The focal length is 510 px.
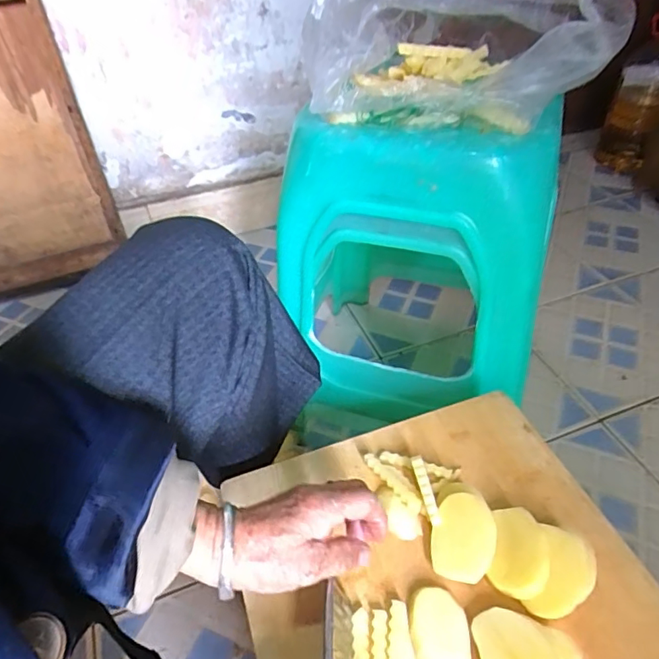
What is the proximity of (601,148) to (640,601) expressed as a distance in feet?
4.21

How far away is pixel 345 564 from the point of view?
0.33 m

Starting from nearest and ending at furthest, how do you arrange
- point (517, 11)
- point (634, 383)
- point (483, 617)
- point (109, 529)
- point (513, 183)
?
point (109, 529)
point (483, 617)
point (513, 183)
point (517, 11)
point (634, 383)

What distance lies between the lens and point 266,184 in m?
1.13

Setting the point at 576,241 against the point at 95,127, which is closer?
the point at 95,127

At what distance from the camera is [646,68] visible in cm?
118.7

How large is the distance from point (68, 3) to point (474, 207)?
30.68 inches

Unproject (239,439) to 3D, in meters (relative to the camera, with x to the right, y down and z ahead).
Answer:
(-0.084, 0.102, 0.476)

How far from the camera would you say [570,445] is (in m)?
0.76

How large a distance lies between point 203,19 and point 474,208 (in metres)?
0.72

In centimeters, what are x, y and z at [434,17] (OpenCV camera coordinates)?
(10.4, -31.0, 49.9)

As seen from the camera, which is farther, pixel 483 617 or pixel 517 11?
pixel 517 11

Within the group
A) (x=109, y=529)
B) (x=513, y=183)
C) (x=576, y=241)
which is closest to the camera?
(x=109, y=529)

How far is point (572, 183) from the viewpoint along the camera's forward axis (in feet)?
4.25

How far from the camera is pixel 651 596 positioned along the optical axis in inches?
15.26

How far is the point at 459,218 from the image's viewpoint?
46.7cm

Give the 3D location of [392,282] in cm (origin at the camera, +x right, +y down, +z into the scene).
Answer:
(12.8, -9.6, 103.7)

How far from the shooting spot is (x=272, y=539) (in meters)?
0.31

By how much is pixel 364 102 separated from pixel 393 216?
0.11 m

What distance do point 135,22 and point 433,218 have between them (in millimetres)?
716

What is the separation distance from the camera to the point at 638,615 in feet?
1.24

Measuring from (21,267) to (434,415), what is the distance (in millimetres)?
892

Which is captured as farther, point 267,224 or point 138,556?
point 267,224
